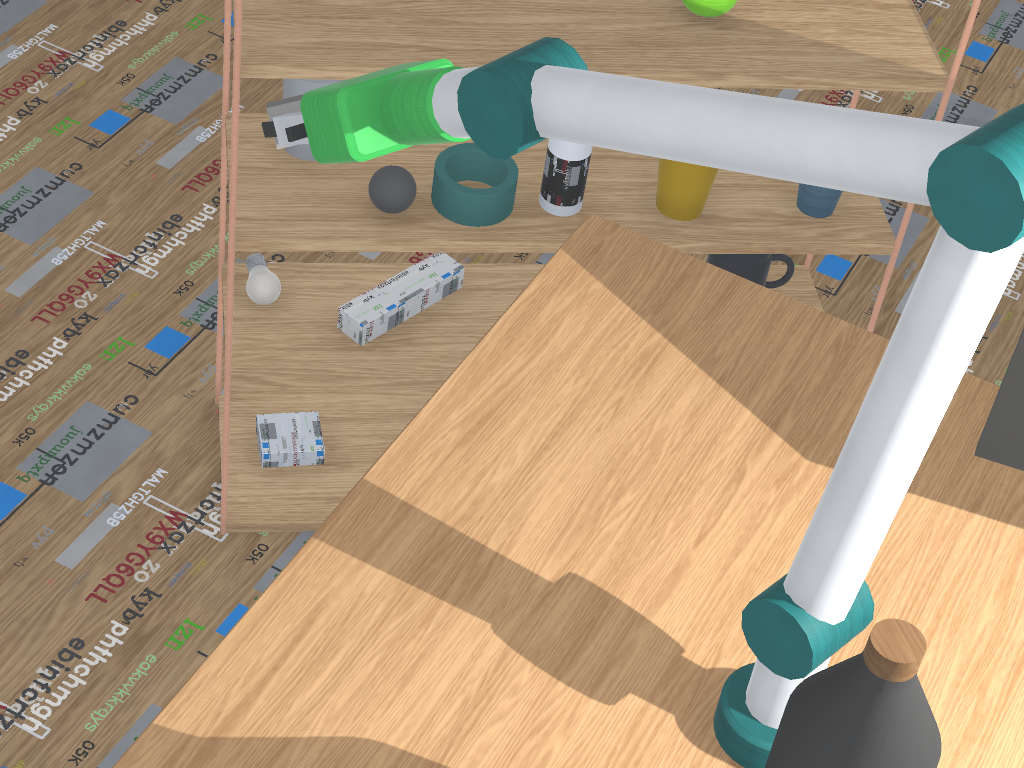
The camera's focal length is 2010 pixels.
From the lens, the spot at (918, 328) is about 1.1m away.
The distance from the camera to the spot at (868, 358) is 1.7m.
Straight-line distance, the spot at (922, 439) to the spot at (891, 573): 0.4m.
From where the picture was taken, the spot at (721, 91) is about 1.2m away.
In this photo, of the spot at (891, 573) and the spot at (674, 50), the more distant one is the spot at (674, 50).
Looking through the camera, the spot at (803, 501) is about 1.6m away.
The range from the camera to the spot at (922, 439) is 1.1m.
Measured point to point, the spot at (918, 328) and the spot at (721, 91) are 0.2m apart.
